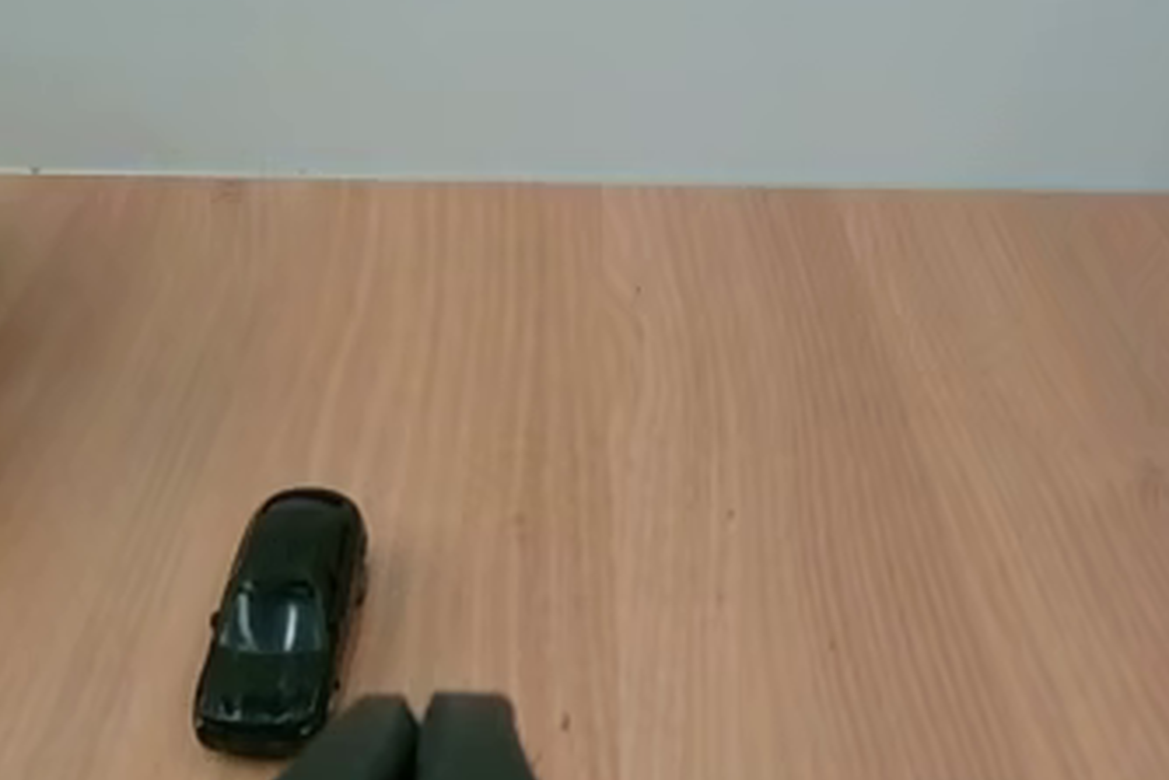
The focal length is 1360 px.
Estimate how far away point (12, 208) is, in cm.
45.5
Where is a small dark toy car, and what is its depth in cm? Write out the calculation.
Location: (278, 617)
Endpoints: (217, 608), (346, 639)
Size in the image = √((346 − 217)² + (639 − 608)²) = 133 px
Actual size ≈ 2.8 cm
Depth = focal length × actual size / size in the image = 1360 × 2.8 / 133 = 28.6 cm
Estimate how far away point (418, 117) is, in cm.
47.0
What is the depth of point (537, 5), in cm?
44.8
